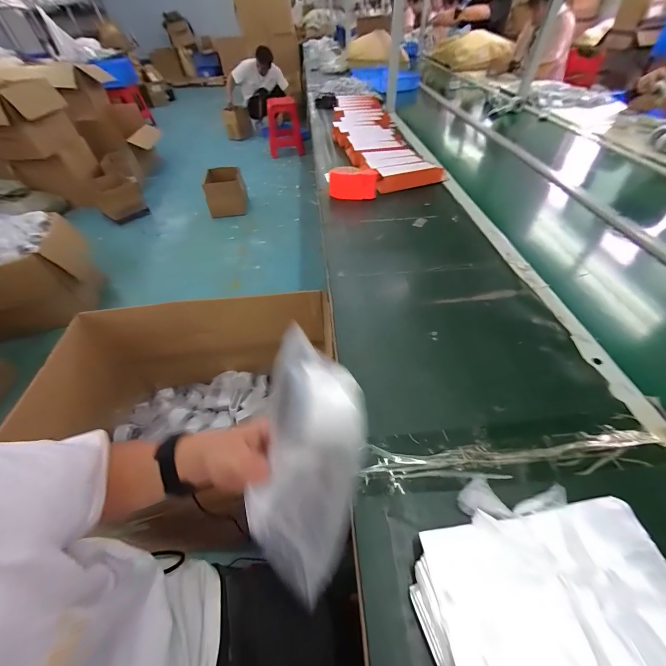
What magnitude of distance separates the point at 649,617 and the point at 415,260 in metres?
0.651

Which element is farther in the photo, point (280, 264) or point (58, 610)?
point (280, 264)

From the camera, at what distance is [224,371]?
3.280 ft

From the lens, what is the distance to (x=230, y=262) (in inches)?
81.33

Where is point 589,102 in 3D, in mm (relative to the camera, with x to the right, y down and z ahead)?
(1253, -1124, 1442)

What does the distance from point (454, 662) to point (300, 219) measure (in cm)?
242.5

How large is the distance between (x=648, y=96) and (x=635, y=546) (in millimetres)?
1769

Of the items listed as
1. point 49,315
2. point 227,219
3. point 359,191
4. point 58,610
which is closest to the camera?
point 58,610

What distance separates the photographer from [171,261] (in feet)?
6.692

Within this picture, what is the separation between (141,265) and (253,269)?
782mm

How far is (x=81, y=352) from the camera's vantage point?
0.773 meters

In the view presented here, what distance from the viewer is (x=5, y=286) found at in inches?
57.45

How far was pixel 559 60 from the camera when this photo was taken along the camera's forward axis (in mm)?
1757

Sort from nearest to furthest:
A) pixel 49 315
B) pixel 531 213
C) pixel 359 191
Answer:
1. pixel 359 191
2. pixel 49 315
3. pixel 531 213

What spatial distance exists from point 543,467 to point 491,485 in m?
0.073

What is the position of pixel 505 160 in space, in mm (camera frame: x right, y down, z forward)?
(1108, -1106, 1896)

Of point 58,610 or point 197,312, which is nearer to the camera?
point 58,610

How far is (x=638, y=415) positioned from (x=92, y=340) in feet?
3.662

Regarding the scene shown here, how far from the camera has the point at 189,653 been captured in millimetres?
359

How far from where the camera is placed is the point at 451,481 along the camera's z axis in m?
0.366

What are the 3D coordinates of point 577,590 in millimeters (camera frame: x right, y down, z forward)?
(220, 232, 266)

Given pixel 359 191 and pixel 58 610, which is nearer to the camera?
pixel 58 610

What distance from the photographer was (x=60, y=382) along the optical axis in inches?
30.93
